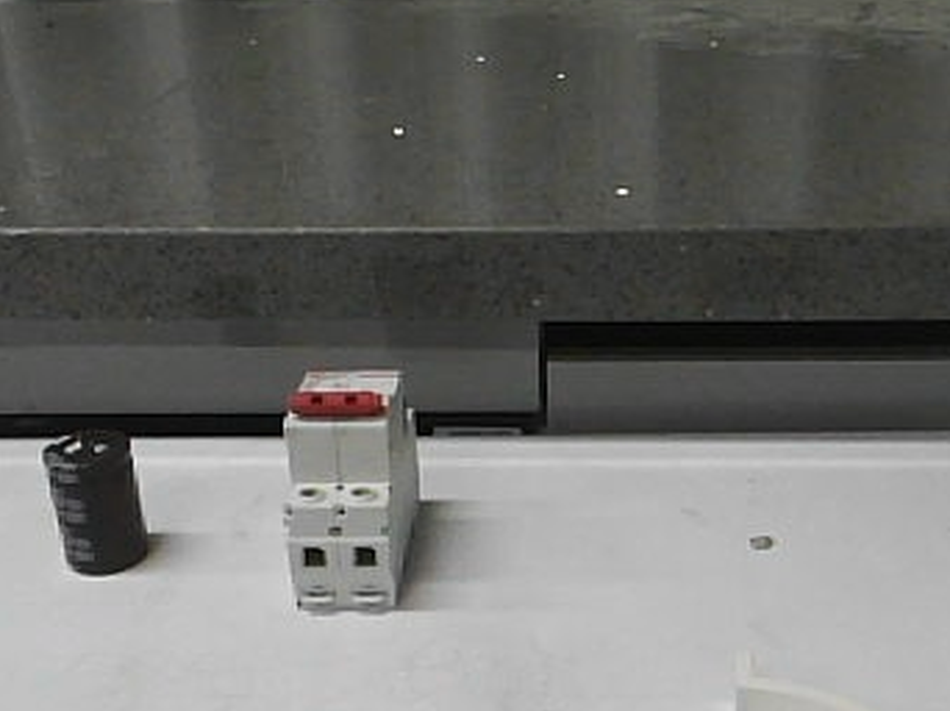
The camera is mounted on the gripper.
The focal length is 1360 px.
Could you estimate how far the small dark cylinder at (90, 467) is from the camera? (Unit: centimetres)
48.3 cm.
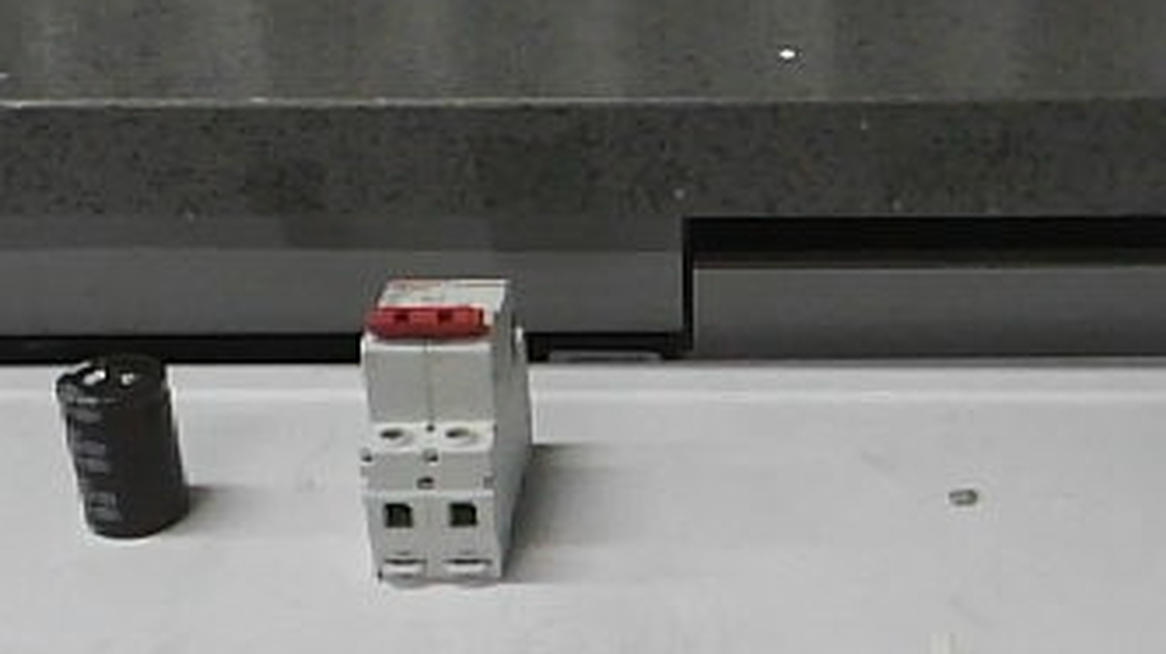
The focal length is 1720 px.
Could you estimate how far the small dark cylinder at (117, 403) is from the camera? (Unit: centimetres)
48.3 cm.
